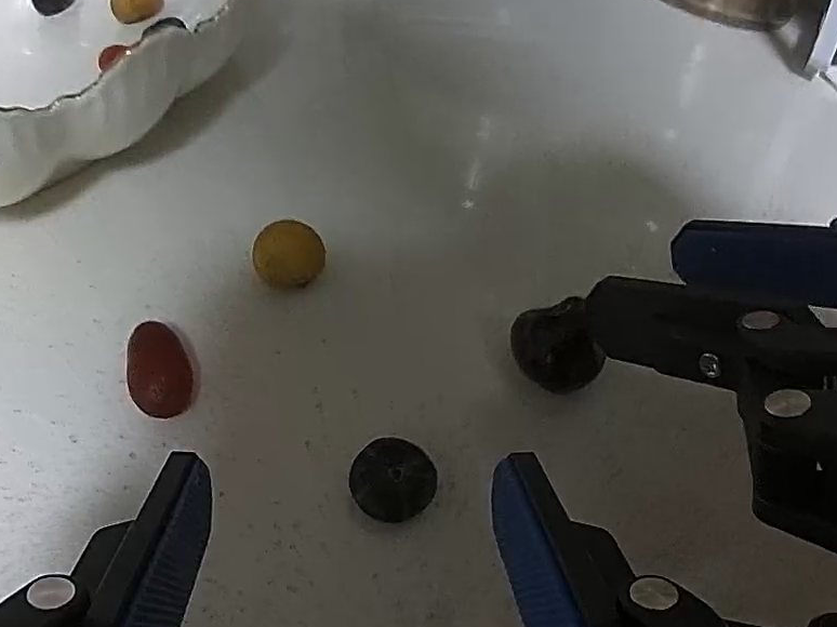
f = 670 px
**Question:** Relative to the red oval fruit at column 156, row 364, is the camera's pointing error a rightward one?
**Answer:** yes

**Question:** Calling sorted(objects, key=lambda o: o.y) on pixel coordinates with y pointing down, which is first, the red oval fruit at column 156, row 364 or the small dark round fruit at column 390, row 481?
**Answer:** the red oval fruit

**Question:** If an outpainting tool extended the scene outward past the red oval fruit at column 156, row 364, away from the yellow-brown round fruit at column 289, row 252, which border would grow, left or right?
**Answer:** left

